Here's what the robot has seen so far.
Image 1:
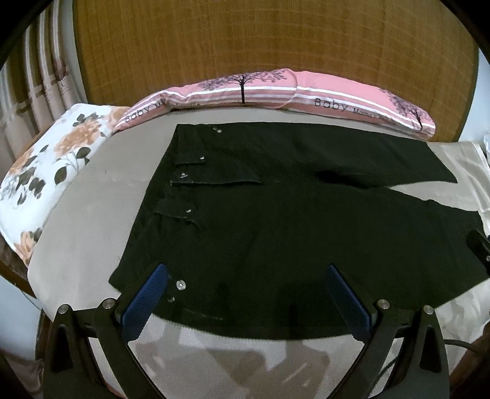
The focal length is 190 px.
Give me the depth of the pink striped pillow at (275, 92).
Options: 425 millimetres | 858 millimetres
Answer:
425 millimetres
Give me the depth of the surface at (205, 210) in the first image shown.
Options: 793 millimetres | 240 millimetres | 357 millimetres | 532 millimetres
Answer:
240 millimetres
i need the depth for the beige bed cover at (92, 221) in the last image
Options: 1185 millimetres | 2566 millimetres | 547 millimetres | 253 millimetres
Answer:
253 millimetres
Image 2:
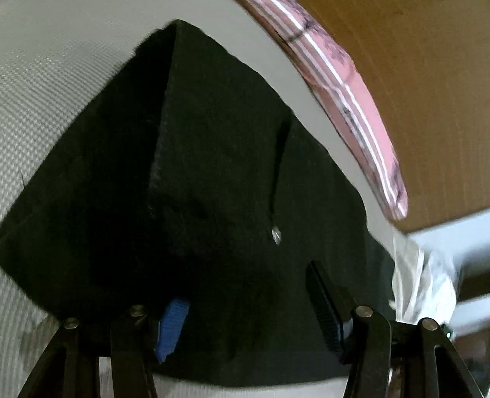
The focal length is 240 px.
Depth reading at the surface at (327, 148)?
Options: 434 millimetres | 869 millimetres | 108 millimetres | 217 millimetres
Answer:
434 millimetres
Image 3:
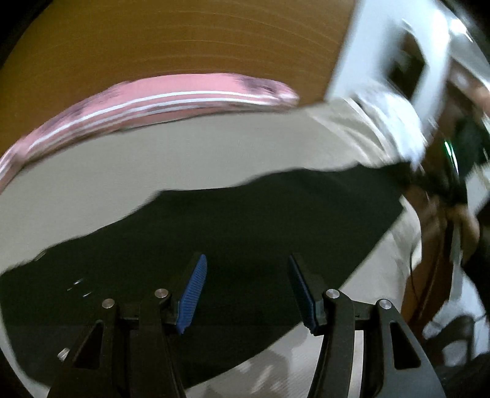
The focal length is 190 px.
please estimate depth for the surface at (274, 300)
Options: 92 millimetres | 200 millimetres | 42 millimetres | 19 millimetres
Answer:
200 millimetres
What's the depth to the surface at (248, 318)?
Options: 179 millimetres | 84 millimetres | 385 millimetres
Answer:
179 millimetres
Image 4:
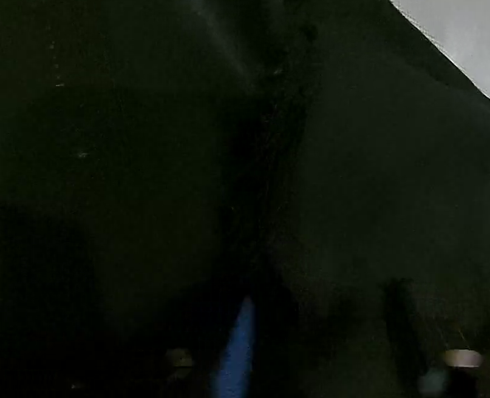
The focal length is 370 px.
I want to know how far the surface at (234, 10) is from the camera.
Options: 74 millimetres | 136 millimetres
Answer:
136 millimetres
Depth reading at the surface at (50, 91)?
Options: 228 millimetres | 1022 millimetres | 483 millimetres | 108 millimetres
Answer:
108 millimetres
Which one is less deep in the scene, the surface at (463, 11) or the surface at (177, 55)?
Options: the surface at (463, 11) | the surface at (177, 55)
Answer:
the surface at (177, 55)
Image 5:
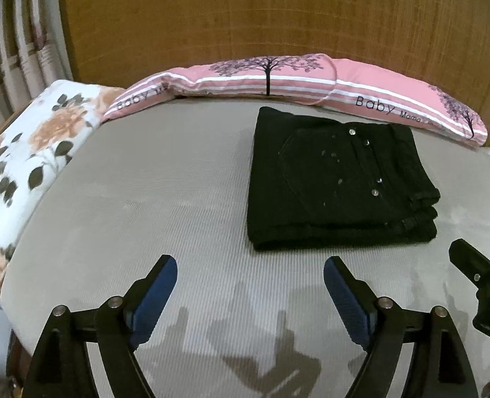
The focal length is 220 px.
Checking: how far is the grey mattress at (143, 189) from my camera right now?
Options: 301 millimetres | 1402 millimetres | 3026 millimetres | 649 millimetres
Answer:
301 millimetres
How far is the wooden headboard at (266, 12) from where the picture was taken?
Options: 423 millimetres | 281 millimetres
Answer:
423 millimetres
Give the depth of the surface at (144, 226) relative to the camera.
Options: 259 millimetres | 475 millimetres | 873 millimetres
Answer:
259 millimetres
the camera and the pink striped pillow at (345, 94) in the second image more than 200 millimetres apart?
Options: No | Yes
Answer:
Yes
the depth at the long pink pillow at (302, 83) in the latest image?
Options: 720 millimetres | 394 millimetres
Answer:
394 millimetres
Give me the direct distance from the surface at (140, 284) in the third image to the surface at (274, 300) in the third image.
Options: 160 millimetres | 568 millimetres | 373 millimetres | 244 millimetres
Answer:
160 millimetres
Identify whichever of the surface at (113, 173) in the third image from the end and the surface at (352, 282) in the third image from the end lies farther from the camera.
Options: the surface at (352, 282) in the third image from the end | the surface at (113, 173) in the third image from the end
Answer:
the surface at (113, 173) in the third image from the end
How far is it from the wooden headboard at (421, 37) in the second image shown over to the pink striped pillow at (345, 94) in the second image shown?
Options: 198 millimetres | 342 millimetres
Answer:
342 millimetres
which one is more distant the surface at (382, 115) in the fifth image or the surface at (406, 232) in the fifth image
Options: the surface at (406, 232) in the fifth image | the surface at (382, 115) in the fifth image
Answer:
the surface at (382, 115) in the fifth image
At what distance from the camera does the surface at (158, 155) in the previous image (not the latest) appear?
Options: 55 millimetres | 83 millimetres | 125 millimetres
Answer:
125 millimetres
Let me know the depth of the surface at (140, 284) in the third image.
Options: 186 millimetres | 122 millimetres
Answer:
186 millimetres
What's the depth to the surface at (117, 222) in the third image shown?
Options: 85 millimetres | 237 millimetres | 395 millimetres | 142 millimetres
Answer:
237 millimetres
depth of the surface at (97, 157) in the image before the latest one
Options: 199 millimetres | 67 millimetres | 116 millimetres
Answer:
116 millimetres
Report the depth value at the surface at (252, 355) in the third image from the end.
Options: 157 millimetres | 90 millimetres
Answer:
157 millimetres
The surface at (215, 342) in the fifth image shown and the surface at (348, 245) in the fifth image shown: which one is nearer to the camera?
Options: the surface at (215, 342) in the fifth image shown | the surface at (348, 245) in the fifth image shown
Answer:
the surface at (215, 342) in the fifth image shown
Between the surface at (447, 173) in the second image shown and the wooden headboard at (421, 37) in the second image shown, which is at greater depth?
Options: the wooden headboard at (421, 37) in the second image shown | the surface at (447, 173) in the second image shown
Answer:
the surface at (447, 173) in the second image shown
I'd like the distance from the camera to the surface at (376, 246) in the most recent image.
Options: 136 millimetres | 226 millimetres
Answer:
226 millimetres
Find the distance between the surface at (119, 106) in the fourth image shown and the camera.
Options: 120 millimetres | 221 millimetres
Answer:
120 millimetres
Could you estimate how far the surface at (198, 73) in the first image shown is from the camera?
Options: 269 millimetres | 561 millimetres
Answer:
561 millimetres
